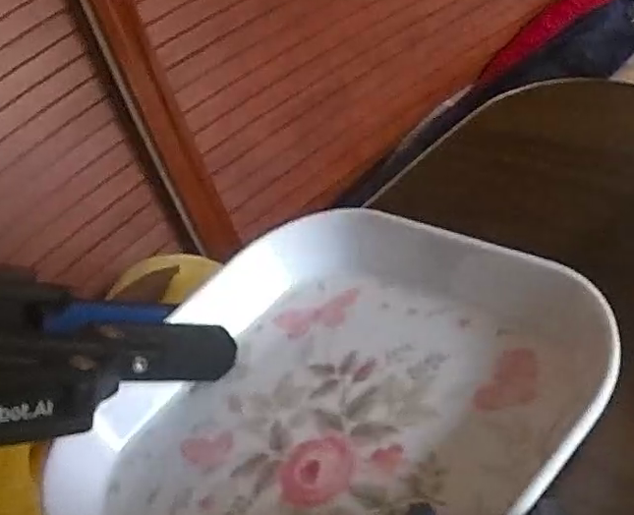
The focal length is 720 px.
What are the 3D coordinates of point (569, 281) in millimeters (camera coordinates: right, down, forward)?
(60, 5, 166)

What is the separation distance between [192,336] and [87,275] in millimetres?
521

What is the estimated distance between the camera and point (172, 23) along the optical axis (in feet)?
2.16

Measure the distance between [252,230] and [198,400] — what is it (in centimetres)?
56.0

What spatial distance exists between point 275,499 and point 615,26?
38.61 inches

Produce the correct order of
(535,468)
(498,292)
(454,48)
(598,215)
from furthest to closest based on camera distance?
(454,48) > (598,215) > (498,292) > (535,468)

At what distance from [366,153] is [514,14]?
31.9 centimetres

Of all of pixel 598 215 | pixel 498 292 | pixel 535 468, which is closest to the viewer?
pixel 535 468

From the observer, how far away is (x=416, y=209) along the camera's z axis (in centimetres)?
27.2

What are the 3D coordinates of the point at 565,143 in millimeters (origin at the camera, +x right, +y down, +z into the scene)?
(95, -46, 270)

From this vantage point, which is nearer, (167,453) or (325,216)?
(167,453)

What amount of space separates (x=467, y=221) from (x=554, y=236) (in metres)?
0.04

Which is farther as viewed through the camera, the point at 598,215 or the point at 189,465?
the point at 598,215

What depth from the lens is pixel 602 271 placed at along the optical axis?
0.681ft

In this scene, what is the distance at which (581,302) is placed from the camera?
0.17 meters

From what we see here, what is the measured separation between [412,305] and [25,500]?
36.3 cm

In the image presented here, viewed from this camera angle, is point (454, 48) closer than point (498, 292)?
No

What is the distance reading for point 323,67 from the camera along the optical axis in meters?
0.79

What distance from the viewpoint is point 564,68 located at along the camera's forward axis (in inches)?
34.92

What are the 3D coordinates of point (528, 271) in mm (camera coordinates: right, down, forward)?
(52, 3, 176)

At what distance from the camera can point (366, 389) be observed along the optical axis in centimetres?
20.2

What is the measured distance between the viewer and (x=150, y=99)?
660mm

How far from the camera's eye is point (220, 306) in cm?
24.4
